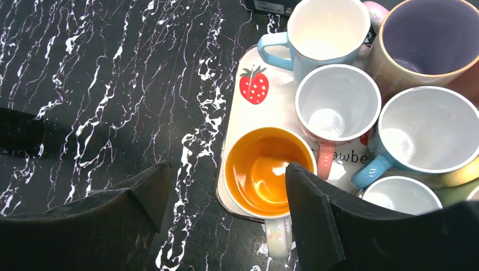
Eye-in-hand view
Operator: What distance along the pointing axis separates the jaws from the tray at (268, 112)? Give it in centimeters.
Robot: 17.9 cm
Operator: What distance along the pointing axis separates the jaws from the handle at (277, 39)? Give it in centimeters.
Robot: 17.9 cm
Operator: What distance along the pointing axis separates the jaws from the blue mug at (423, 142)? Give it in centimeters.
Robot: 8.8 cm
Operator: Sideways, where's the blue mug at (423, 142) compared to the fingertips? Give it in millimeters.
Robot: Right 217 mm
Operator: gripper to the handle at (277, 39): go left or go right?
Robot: Right
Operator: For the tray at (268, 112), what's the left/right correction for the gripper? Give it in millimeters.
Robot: Right 53 mm
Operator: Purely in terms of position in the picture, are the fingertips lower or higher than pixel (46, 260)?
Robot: Higher
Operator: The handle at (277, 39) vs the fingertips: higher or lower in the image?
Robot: Higher
